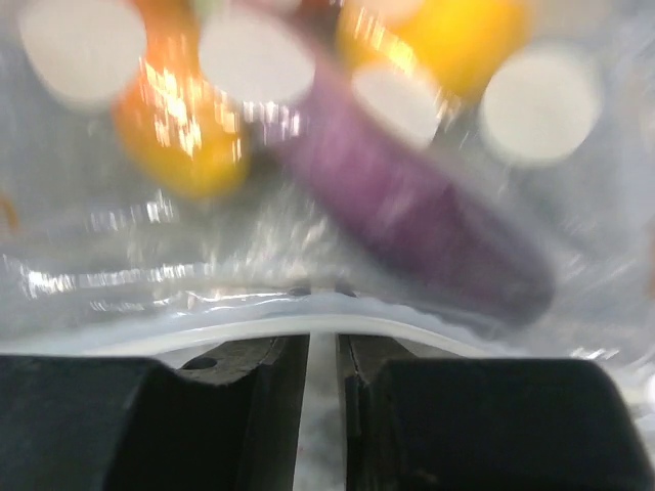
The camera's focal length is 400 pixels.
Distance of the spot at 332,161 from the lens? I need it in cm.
approx. 12.5 cm
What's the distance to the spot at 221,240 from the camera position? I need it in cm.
approx. 13.8 cm
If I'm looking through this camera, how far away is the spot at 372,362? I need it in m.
approx. 0.076 m
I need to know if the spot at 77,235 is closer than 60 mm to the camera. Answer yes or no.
no
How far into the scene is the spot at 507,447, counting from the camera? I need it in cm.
approx. 3.0 cm
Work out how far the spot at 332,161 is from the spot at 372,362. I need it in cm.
approx. 6.9 cm
